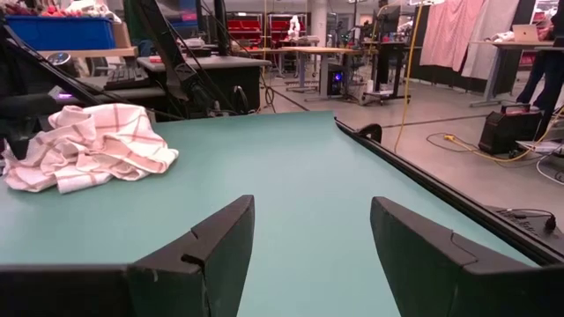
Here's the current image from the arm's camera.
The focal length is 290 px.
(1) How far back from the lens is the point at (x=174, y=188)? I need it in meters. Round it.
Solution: It's about 0.48 meters away.
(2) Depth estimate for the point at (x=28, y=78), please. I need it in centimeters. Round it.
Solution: Its depth is about 61 centimeters.
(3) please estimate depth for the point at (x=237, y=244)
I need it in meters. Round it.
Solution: The depth is 0.08 meters.
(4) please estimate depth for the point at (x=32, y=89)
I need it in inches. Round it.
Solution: About 25 inches.
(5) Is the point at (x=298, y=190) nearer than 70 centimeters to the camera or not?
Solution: Yes.
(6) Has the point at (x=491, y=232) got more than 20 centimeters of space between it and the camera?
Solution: Yes.
